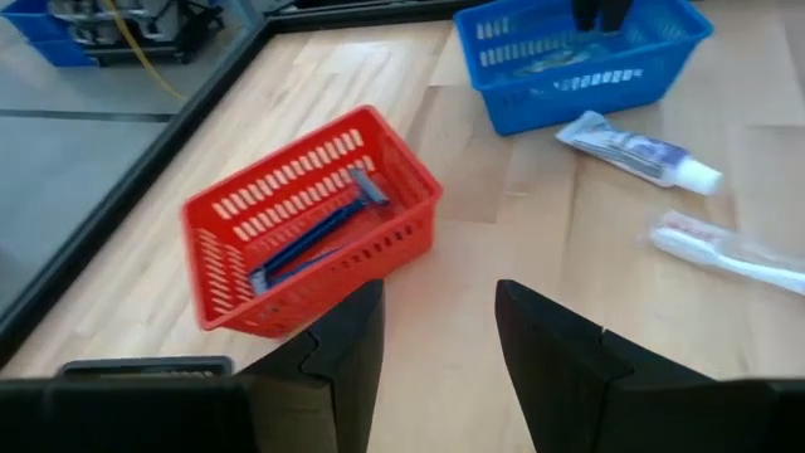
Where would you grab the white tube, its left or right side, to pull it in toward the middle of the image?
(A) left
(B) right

A

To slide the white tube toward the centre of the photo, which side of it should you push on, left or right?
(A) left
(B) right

B

